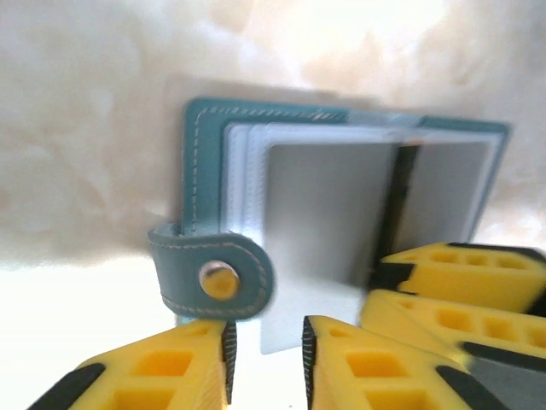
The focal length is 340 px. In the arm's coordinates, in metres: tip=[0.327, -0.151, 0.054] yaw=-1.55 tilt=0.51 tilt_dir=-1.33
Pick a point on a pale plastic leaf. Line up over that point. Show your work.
Pale plastic leaf: at (328, 222)
Spot straight below the gripper: (221, 269)
Gap right in the image ≈ 0.046 m
Gap up in the image ≈ 0.011 m
Image right, in the arm's axes = (cos(yaw), sin(yaw)) = (cos(-1.55), sin(-1.55)) = (0.021, -1.000)
Image up, in the arm's axes = (-sin(yaw), cos(yaw)) = (1.000, 0.021)
Move = gap right × image right + gap up × image up = 0.046 × (0.021, -1.000) + 0.011 × (1.000, 0.021) = (0.012, -0.046) m
New position = tip + move = (0.327, -0.151) + (0.012, -0.046) = (0.339, -0.197) m
Distance to move = √(0.012² + (-0.046)²) = 0.048 m
Lined up to begin with (within 0.02 m)? 0.048 ≥ 0.02, so no
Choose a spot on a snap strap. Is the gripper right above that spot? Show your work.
Snap strap: at (214, 278)
Spot straight below the gripper: (221, 269)
Gap right in the image ≈ -0.015 m
Gap up in the image ≈ 0.020 m, after correcting for the viewing angle (in raw pixels, the point is below the landing spot)
Image right, in the arm's axes = (cos(yaw), sin(yaw)) = (cos(-1.55), sin(-1.55)) = (0.021, -1.000)
Image up, in the arm's axes = (-sin(yaw), cos(yaw)) = (1.000, 0.021)
Move = gap right × image right + gap up × image up = -0.015 × (0.021, -1.000) + 0.020 × (1.000, 0.021) = (0.020, 0.015) m
New position = tip + move = (0.327, -0.151) + (0.020, 0.015) = (0.347, -0.136) m
Distance to move = √(0.020² + 0.015²) = 0.025 m
Lined up (within 0.02 m)? 0.025 ≥ 0.02, so no
